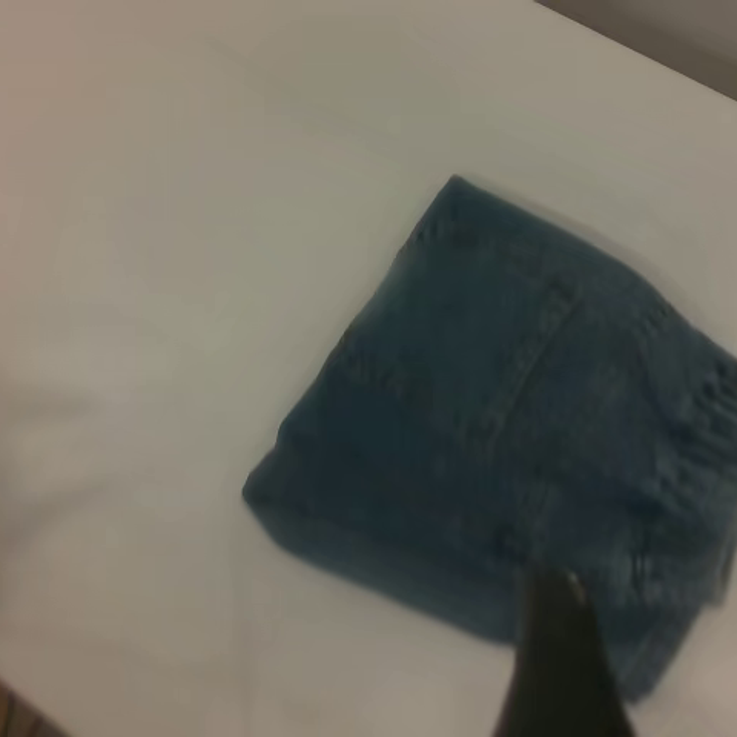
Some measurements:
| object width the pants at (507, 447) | 26.8 cm. |
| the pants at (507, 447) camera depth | 55.9 cm. |
